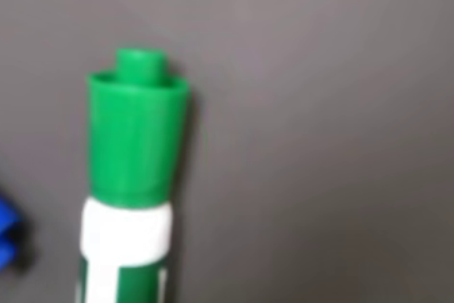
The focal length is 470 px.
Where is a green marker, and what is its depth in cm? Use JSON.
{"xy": [139, 100], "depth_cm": 8.1}
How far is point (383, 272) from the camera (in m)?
0.095
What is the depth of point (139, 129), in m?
0.083
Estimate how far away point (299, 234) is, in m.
0.098
